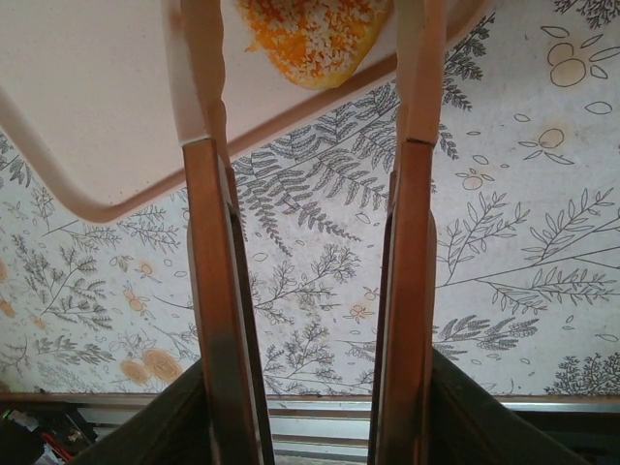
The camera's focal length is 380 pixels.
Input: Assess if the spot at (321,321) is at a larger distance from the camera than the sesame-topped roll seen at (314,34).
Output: yes
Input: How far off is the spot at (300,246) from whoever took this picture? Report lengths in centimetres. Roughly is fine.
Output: 21 centimetres
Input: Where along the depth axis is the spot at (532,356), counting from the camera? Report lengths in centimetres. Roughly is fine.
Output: 20 centimetres
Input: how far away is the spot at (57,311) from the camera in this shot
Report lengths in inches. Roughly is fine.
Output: 13 inches
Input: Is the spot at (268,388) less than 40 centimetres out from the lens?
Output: yes
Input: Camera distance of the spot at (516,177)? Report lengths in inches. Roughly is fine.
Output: 6 inches
